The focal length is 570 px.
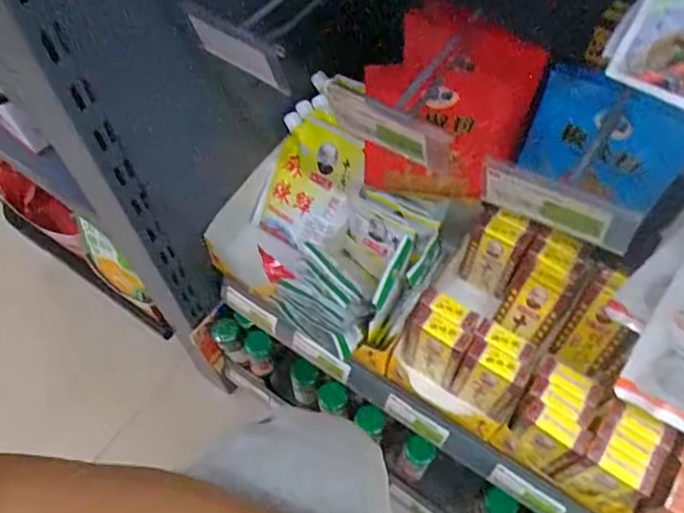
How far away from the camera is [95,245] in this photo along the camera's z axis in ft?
2.77

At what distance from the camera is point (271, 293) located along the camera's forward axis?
2.302 ft

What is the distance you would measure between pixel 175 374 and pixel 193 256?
44.1cm

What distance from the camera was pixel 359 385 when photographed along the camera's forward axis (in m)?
0.71

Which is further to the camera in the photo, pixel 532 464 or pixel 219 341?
pixel 219 341

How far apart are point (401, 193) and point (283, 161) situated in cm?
18.6

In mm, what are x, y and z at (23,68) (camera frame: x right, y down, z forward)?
(-270, -159, 486)

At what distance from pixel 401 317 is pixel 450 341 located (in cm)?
6.3

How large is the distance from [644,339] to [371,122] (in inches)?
10.88

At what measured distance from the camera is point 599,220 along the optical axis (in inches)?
13.62

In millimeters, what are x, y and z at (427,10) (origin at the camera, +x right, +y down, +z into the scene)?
(66, -191, 446)

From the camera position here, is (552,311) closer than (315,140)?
Yes

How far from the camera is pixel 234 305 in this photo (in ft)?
2.48

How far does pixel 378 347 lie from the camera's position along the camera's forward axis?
63.7 centimetres

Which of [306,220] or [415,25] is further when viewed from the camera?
[306,220]

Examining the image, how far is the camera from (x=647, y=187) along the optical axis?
48.0cm

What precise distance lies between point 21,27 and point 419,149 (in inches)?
12.30

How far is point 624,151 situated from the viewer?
46.2 centimetres

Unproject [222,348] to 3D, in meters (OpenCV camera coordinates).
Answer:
(-0.174, 0.134, 0.835)

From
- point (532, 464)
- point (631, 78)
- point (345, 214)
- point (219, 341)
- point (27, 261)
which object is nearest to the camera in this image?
point (631, 78)

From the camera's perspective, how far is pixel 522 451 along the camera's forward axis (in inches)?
23.00

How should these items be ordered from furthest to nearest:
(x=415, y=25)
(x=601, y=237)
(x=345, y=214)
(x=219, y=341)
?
(x=219, y=341) → (x=345, y=214) → (x=415, y=25) → (x=601, y=237)

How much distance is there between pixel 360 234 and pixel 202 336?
1.021 ft
